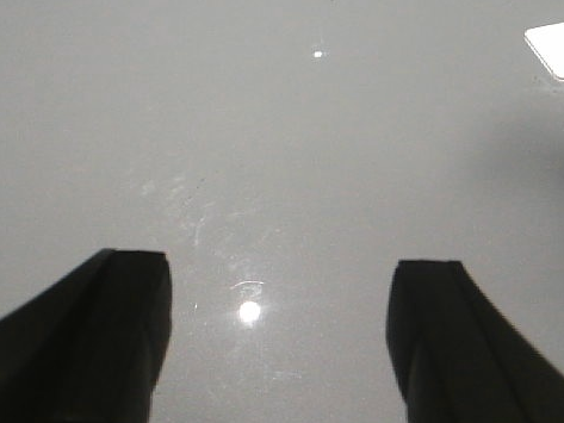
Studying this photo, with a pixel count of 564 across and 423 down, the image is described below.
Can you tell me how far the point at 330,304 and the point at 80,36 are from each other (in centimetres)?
39.2

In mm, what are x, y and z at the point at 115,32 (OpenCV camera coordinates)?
(-166, -177, 571)

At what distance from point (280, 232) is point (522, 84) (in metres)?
0.23

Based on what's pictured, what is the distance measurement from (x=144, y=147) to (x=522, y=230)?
281 mm

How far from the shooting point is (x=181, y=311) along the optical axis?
1.189 feet

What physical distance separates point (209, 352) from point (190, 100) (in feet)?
0.75

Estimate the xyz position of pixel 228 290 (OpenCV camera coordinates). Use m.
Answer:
(-0.033, 0.048, 0.368)

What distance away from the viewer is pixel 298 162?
0.43 m

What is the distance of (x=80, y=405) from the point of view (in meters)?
0.08

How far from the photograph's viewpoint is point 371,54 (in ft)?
1.64

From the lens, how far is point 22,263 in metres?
0.40

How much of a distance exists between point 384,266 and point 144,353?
0.28 meters

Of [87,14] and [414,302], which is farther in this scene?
[87,14]

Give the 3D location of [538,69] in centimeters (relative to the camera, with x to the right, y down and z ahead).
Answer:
(20.5, -11.3, 46.2)

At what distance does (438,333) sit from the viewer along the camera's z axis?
3.59 inches

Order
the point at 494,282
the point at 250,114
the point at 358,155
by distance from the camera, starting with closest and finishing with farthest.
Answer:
1. the point at 494,282
2. the point at 358,155
3. the point at 250,114

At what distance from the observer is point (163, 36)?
1.823ft

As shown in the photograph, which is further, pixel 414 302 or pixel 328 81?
pixel 328 81

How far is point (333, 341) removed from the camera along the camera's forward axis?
0.34 m

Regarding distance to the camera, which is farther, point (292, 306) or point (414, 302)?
point (292, 306)

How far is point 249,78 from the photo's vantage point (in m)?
0.50

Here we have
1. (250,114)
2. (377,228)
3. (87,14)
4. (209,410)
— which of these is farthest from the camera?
(87,14)

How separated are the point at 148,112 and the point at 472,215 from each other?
10.68 inches
